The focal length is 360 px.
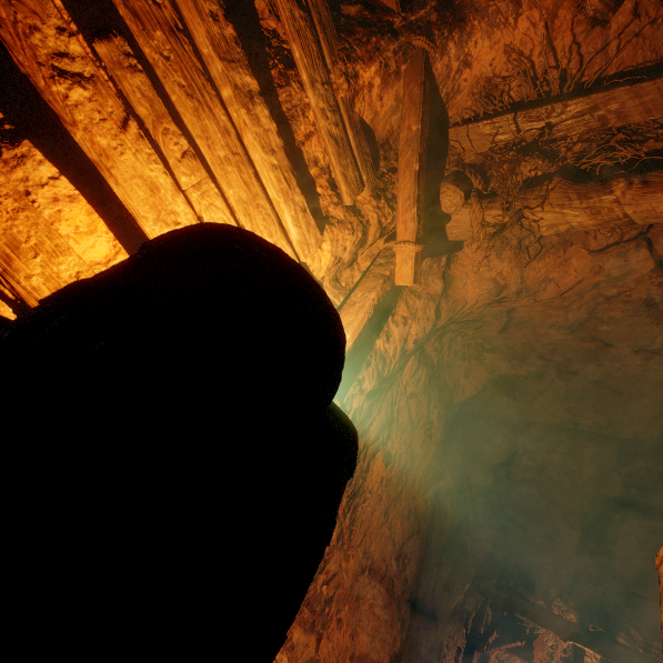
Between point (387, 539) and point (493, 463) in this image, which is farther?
point (493, 463)

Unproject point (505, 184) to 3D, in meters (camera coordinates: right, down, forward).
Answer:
(1.34, -1.13, 2.71)

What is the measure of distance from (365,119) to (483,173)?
4.25 ft

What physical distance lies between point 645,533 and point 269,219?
843cm

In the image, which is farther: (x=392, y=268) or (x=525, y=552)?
(x=525, y=552)

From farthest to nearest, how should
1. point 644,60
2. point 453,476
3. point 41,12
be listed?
1. point 453,476
2. point 644,60
3. point 41,12

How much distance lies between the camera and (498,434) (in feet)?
23.9

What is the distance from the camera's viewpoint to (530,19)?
2.56 meters

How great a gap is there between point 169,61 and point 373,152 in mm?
1957

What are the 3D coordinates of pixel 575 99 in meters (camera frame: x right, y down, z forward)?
(1.89, -1.80, 2.71)

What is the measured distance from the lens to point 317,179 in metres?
2.70

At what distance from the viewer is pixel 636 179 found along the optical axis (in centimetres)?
259

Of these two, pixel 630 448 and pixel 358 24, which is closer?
pixel 358 24

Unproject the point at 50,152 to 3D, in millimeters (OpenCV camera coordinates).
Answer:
(-1270, -810, 1600)

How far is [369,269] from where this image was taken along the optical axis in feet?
9.58

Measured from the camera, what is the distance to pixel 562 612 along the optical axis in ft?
26.6

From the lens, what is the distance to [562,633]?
24.2ft

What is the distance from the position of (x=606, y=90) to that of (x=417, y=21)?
1.50 meters

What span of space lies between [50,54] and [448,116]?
3052 millimetres

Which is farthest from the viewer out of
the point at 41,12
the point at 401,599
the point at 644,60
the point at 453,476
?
the point at 453,476

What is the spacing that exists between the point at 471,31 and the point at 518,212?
1419 mm

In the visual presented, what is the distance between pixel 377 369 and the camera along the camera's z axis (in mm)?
3699

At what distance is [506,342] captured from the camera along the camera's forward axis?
17.1 ft
